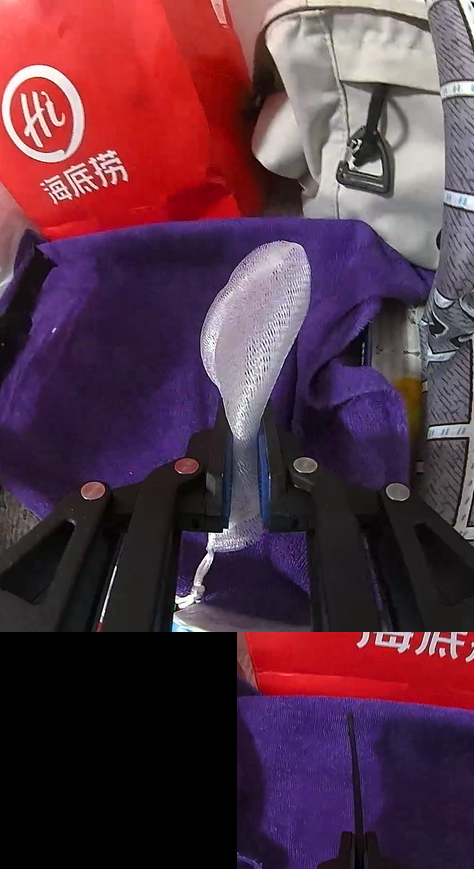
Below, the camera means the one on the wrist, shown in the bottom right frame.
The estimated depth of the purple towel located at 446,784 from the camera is 7 inches.
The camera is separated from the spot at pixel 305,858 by 6 inches.
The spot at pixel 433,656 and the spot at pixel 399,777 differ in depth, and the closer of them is the spot at pixel 433,656.
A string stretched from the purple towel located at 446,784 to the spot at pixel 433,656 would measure 4 inches.
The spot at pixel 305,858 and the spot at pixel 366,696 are 4 inches apart.
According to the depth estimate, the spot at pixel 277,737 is 7 inches from the camera.
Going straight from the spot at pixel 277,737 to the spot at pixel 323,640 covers 3 inches.
